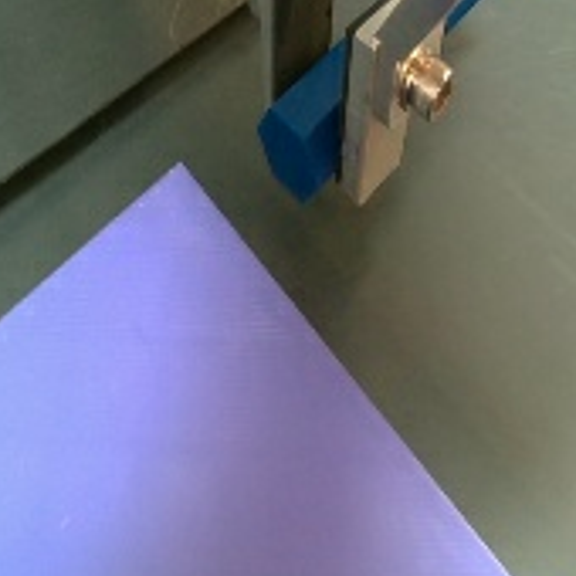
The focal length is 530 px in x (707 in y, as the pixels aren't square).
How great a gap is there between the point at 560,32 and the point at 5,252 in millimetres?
203

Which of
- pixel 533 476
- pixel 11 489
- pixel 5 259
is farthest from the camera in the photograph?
pixel 5 259

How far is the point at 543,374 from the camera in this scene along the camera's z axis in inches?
5.64

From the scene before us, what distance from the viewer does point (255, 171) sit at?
0.170 m

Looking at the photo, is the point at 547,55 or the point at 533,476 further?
the point at 547,55

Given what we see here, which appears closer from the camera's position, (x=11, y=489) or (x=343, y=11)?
(x=11, y=489)

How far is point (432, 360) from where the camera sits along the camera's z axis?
5.70 inches

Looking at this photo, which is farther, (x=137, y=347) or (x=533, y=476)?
(x=533, y=476)

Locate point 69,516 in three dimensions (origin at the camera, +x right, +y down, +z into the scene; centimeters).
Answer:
(-3.1, 2.4, 7.7)

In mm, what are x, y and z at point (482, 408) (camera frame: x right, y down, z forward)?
(51, 23, 140)

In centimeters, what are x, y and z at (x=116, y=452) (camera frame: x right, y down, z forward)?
(-2.6, 1.8, 8.1)

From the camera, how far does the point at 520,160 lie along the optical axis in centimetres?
17.2

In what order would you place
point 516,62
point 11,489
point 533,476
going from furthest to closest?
point 516,62, point 533,476, point 11,489

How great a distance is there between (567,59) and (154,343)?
0.177 metres

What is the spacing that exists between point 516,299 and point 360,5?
105 mm

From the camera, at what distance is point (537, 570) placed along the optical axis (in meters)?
0.125

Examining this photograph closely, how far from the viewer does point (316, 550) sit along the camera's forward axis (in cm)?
7.6

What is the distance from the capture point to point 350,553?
7.5cm

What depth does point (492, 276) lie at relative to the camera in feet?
0.508

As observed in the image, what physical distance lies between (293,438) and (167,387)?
2.1 cm

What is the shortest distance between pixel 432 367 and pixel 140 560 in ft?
0.301

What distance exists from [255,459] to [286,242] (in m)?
0.084

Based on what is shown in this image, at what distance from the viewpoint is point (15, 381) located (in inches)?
3.34
